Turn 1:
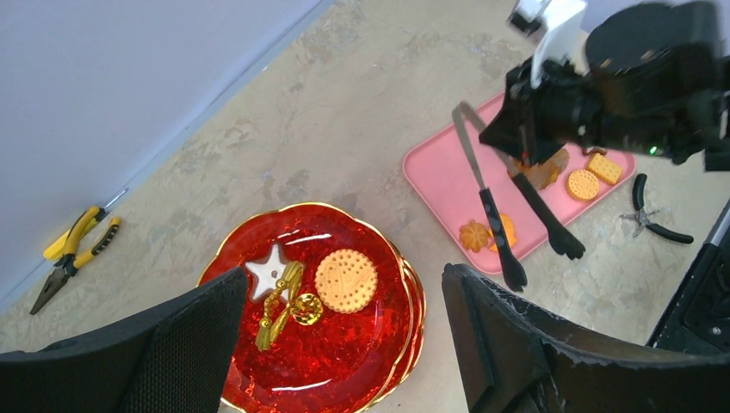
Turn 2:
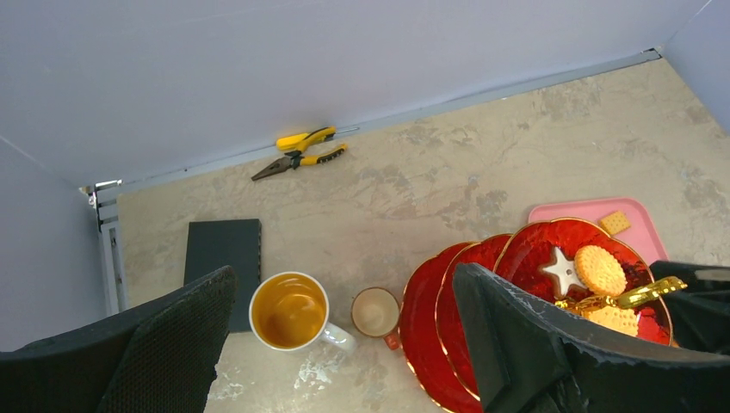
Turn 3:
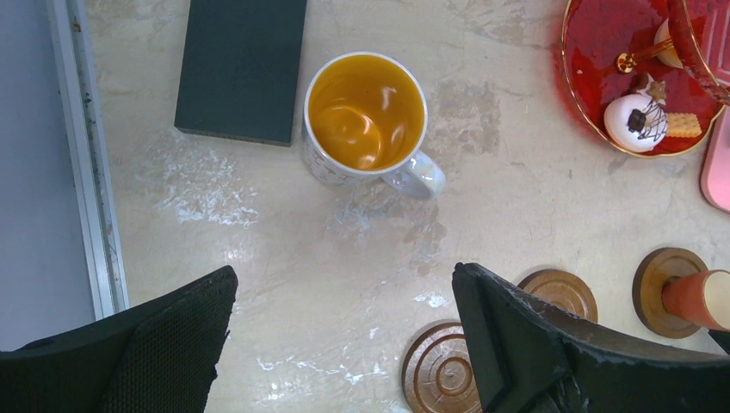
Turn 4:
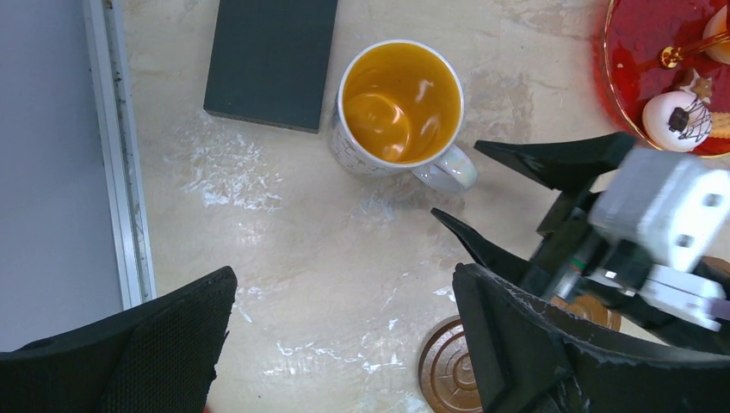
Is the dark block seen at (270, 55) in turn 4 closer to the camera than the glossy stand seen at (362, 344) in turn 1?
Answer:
nope
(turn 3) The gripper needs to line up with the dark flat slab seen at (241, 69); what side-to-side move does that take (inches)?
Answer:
4 left
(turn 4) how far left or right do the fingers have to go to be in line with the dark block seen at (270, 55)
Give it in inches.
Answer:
3 left
